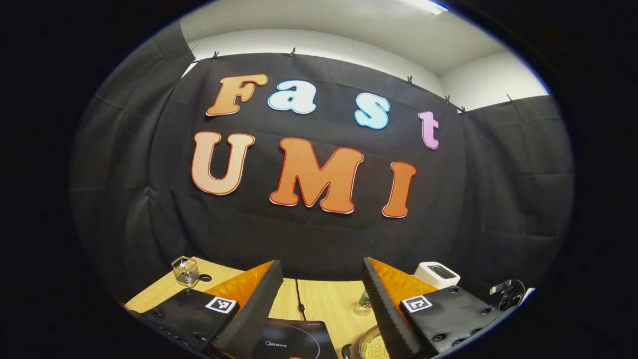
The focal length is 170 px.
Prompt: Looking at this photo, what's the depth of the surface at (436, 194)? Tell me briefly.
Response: 72.3cm from the camera.

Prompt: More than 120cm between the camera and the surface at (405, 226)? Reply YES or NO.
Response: NO

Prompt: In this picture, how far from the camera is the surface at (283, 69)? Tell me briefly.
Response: The camera is 73.1cm from the surface at (283, 69).

